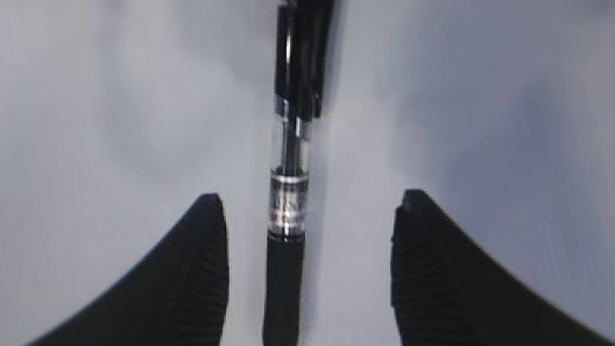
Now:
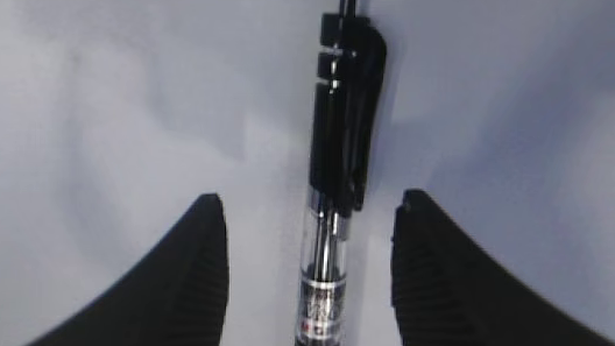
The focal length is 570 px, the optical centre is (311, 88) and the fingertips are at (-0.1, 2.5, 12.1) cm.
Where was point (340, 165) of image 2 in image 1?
[300, 75]
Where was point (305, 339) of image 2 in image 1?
[275, 228]
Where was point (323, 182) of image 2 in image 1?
[286, 91]
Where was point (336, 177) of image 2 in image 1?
[297, 86]
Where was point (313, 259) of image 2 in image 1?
[281, 159]
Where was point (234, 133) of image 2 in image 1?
[210, 48]
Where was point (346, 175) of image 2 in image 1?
[306, 84]
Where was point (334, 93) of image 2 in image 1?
[294, 13]
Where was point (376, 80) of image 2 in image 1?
[329, 1]
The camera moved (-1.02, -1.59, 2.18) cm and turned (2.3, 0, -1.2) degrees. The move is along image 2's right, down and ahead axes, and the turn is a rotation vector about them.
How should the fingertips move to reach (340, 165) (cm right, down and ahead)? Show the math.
Same point in image 1: (300, 75)
Lens distortion: small
Without the rotation = (300, 75) rotated by (-2.3, 0, 1.2) degrees = (300, 98)
Disparity in y = 98 - 165 = -67 px
Pixels from centre = 98 - 88 = 10 px
Depth = (focal length × move down - pixels from centre × move ahead) / disparity = (570 × (-1.59) - 10 × 2.18) / (-67) = (-906.3 - 21.8) / (-67) = -928.1 / (-67) = 13.9 cm
Right of the camera = (x - centre x) × depth / focal length = (340 - 311) × 13.9 / 570 = 0.7 cm
Down from the camera = (y - centre y) × depth / focal length = (165 - 88) × 13.9 / 570 = 1.9 cm
From the fingertips = (right, down, depth) - fingertips = (0.7, 1.9, 13.9) - (-0.1, 2.5, 12.1) = (0.8, -0.6, 1.8) cm
Between the fingers? no
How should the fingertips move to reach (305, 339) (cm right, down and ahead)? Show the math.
Same point in image 1: (275, 228)
Lens distortion: small
Without the rotation = (275, 228) rotated by (-2.3, 0, 1.2) degrees = (271, 252)
Disparity in y = 252 - 339 = -87 px
Pixels from centre = 252 - 88 = 164 px
Depth = (focal length × move down - pixels from centre × move ahead) / disparity = (570 × (-1.59) - 164 × 2.18) / (-87) = (-906.3 - 357.52) / (-87) = -1263.82 / (-87) = 14.5 cm
Right of the camera = (x - centre x) × depth / focal length = (305 - 311) × 14.5 / 570 = -0.2 cm
Down from the camera = (y - centre y) × depth / focal length = (339 - 88) × 14.5 / 570 = 6.4 cm
From the fingertips = (right, down, depth) - fingertips = (-0.2, 6.4, 14.5) - (-0.1, 2.5, 12.1) = (-0.1, 3.9, 2.4) cm
Between the fingers? no
